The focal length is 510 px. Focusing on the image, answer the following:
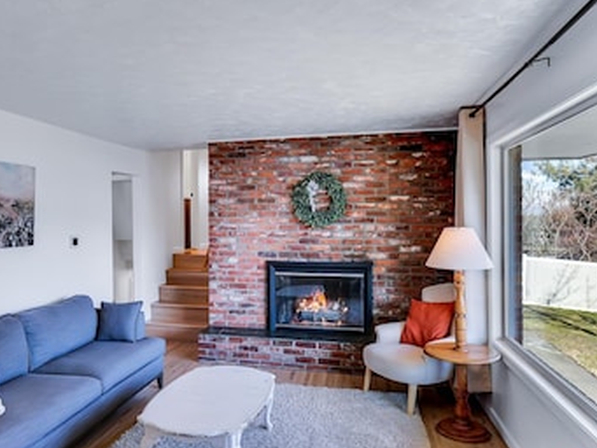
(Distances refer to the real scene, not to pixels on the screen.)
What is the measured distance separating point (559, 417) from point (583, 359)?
0.30 m

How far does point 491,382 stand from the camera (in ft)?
12.8

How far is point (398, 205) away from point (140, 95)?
2887 mm

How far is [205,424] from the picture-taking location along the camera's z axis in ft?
8.79

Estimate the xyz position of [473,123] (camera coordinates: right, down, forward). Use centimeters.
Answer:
(125, -75, 405)

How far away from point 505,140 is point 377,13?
179 cm

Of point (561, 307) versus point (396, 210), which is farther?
point (396, 210)

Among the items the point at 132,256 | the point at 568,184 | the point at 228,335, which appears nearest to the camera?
the point at 568,184

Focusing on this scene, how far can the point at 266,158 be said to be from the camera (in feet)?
17.7

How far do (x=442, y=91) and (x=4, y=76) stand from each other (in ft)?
9.03

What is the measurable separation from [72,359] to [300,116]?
102 inches

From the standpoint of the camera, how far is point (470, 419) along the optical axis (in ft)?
12.5

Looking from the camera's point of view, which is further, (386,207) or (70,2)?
(386,207)

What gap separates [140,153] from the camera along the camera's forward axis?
607 centimetres

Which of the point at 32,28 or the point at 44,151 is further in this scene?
the point at 44,151

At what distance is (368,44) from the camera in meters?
2.53

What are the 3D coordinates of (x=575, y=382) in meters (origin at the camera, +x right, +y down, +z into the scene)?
(1.30, 0.76, 2.73)

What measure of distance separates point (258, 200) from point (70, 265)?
2004mm

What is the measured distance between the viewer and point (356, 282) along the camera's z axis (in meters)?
5.35

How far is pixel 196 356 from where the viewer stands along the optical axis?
5.34 m

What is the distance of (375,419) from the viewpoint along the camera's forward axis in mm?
3860

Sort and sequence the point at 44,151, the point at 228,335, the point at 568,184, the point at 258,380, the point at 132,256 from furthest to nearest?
1. the point at 132,256
2. the point at 228,335
3. the point at 44,151
4. the point at 258,380
5. the point at 568,184

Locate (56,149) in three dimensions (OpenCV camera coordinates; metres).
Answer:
(-2.16, -0.67, 4.29)
